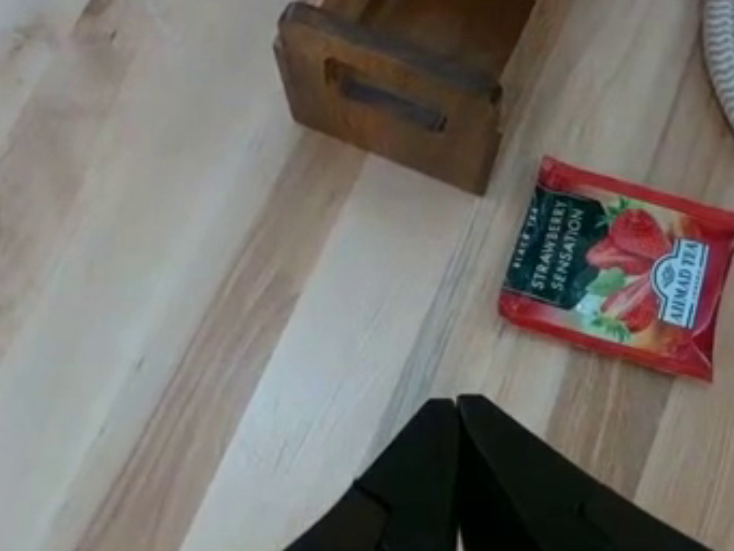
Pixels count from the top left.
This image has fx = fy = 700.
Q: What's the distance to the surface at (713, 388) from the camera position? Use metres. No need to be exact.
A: 0.23
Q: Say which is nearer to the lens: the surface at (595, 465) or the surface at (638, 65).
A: surface at (595, 465)
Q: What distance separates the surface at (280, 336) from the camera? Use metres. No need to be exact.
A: 0.25
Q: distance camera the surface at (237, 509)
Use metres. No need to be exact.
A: 0.23
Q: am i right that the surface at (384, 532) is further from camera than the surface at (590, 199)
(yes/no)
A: No.
